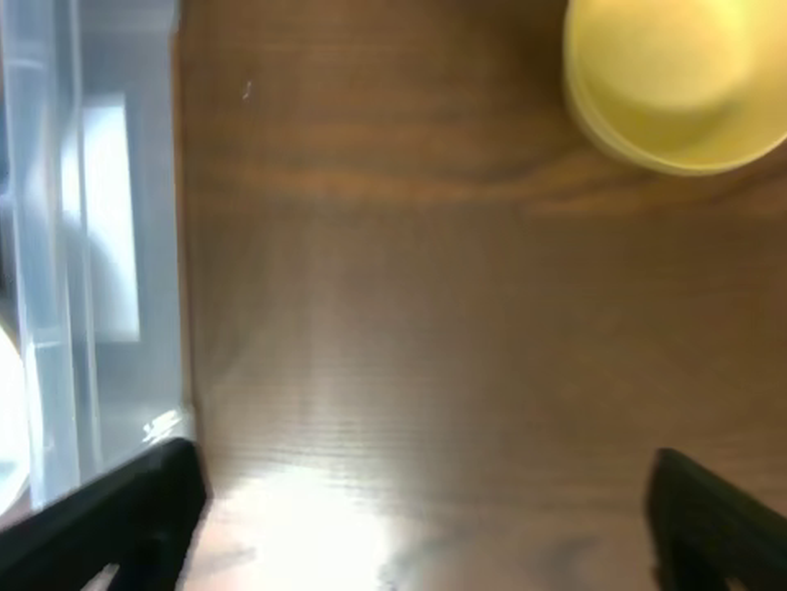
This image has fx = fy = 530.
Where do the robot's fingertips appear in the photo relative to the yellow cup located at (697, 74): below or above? below
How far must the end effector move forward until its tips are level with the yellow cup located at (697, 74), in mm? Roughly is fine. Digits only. 228
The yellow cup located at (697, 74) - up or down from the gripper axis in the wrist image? up
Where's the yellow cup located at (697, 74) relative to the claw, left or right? right
